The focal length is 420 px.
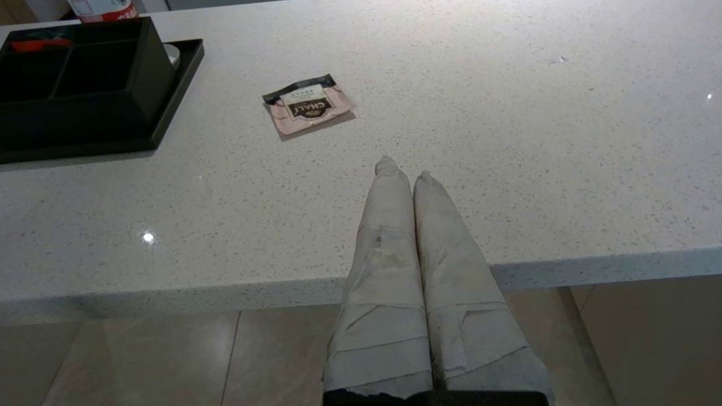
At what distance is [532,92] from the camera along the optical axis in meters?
0.479

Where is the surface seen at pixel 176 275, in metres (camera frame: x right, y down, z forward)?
(-0.151, 0.060, 0.346)

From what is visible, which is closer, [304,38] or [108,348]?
[304,38]

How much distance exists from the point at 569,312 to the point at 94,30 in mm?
1237

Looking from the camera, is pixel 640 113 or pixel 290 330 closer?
pixel 640 113

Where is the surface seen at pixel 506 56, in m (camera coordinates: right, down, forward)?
(0.189, -0.190, 0.541)

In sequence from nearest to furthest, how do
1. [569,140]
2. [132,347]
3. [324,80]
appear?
[569,140] → [324,80] → [132,347]

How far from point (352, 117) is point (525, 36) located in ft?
0.940

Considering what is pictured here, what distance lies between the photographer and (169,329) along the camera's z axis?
1336 millimetres

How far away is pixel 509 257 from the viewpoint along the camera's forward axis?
0.326 m

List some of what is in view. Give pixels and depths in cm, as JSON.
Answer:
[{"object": "pale-pink sachet", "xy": [307, 104], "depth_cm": 49.6}]

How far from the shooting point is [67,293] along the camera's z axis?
1.130 feet

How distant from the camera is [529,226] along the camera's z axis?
1.134ft

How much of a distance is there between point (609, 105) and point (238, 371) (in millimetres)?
1170

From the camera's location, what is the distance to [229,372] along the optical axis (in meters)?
1.226

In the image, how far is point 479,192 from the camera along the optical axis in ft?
1.238

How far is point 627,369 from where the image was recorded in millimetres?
893

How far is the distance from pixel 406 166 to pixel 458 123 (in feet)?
0.289
